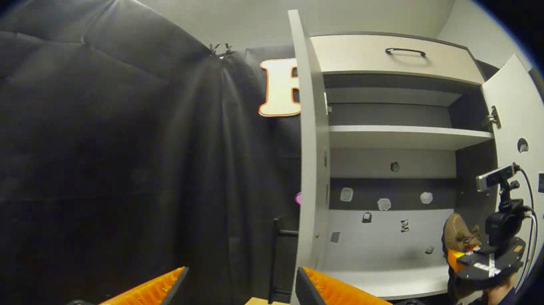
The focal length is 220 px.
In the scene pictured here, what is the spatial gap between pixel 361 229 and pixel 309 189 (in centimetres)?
51.2

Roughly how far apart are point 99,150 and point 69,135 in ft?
0.302

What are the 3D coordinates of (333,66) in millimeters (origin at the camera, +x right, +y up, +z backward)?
(146, 227, -442)

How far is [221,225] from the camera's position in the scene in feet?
2.755

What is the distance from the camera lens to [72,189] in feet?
0.953

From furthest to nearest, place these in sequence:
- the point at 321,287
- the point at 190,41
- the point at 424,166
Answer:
the point at 190,41 > the point at 424,166 > the point at 321,287

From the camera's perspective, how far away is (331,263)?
0.601 meters

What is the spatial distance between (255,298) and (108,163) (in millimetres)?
852

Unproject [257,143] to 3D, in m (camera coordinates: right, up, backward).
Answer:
(-0.058, 0.040, -0.851)

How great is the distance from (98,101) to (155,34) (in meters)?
0.392

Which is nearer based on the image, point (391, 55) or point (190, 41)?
point (391, 55)

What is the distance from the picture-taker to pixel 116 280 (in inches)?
12.94

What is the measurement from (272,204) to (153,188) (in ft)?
1.483

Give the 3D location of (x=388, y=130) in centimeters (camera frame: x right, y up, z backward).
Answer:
(24.7, 5.8, -40.3)

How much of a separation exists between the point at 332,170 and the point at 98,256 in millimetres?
703

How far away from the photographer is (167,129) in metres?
0.623

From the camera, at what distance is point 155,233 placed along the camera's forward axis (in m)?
0.505

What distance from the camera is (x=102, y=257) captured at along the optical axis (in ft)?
1.039

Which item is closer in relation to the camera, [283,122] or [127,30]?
[127,30]

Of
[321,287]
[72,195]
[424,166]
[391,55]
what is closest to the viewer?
[321,287]

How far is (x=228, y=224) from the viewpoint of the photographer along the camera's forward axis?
836 millimetres

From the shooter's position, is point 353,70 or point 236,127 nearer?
point 353,70

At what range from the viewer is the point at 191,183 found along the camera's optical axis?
713 mm
